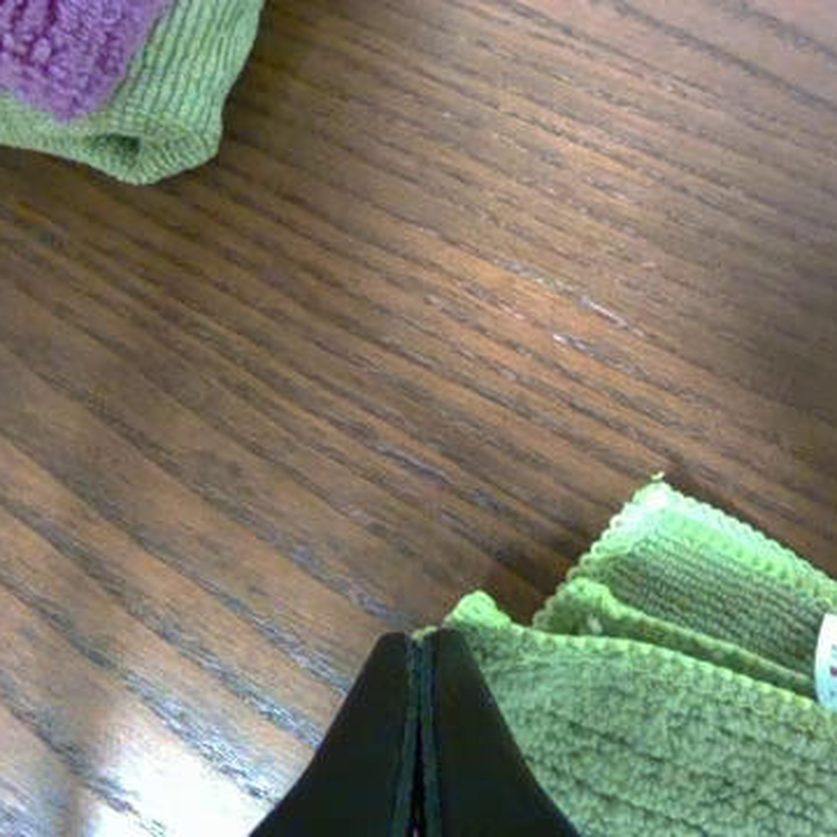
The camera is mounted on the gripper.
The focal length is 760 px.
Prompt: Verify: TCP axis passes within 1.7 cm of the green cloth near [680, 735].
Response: No

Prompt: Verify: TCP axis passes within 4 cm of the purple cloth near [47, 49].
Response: No

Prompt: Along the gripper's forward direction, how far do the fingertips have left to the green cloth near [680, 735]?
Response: Approximately 0.7 cm

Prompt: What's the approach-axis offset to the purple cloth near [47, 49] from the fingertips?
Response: Approximately 4.6 cm

